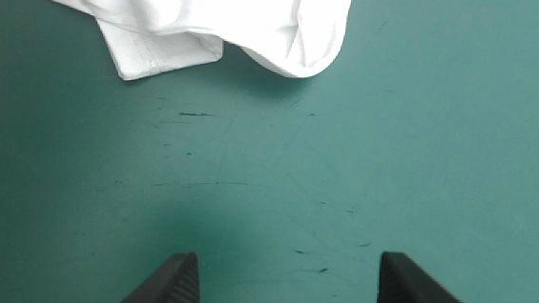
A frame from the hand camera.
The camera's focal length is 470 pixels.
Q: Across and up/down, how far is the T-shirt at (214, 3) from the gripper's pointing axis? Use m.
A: left by 0.045 m, up by 0.062 m
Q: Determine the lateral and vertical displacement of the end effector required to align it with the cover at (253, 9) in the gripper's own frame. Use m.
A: left by 0.020 m, up by 0.058 m
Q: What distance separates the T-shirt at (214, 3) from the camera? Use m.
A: 0.306 m
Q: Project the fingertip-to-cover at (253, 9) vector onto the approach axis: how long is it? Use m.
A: 0.224 m
